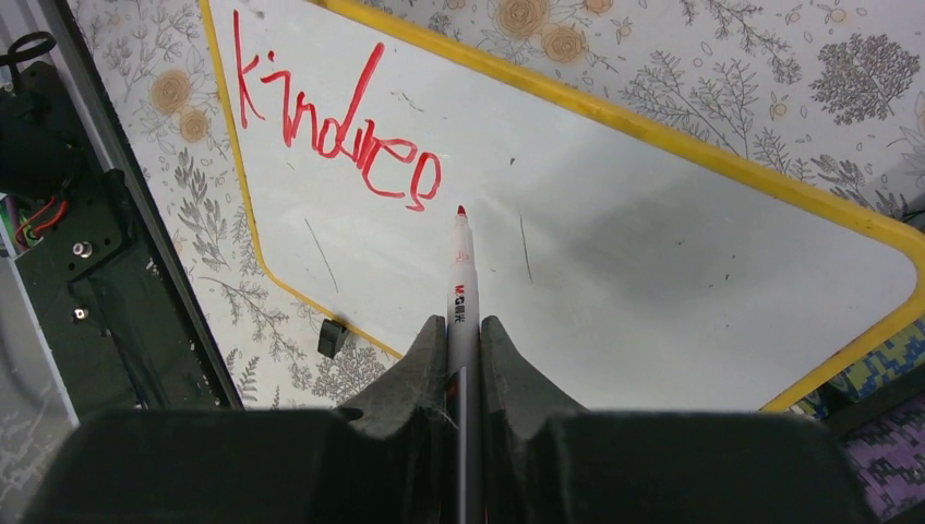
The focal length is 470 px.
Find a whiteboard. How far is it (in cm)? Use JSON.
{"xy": [675, 292], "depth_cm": 18.3}
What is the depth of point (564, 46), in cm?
34.2
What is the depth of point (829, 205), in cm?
14.1
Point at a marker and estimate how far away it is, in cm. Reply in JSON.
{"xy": [464, 278], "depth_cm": 15.3}
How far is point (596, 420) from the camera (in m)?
0.03
